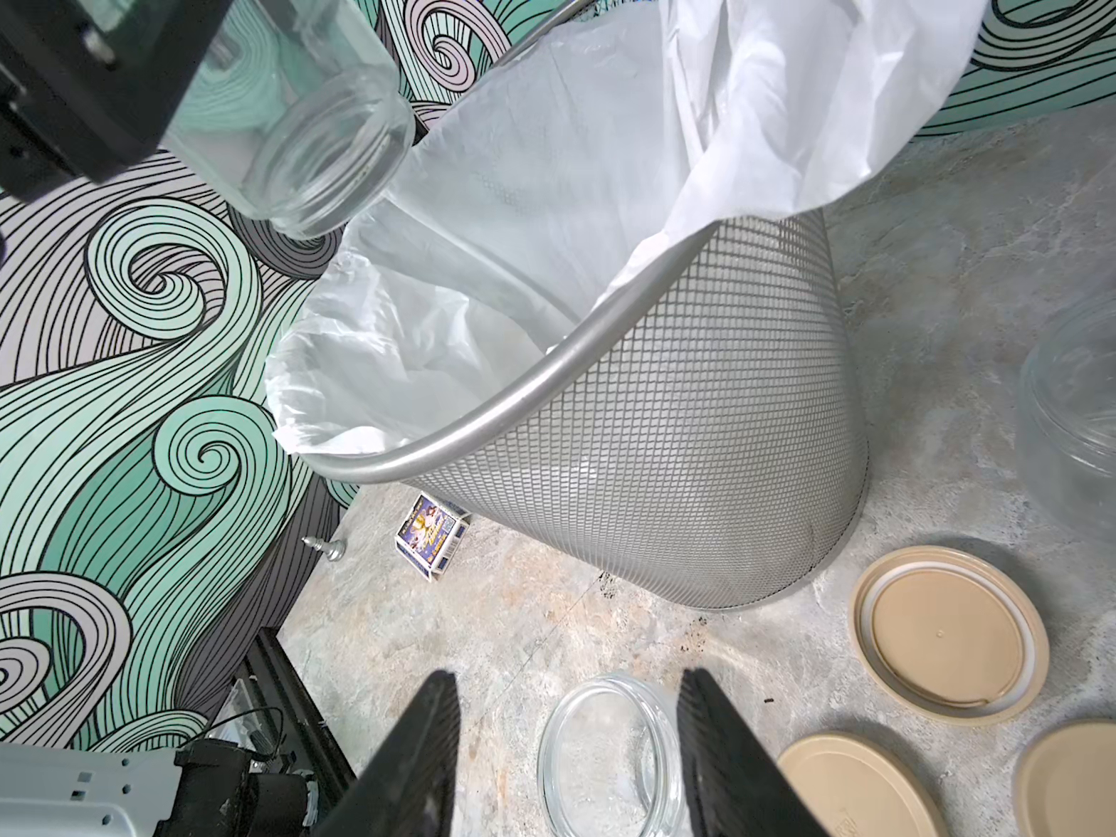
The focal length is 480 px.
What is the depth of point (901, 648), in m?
0.271
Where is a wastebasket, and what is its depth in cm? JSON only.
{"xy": [670, 452], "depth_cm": 17.1}
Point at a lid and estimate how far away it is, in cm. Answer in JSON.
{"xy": [949, 635], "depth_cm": 26.0}
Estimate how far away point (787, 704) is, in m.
0.294
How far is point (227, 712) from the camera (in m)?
0.695
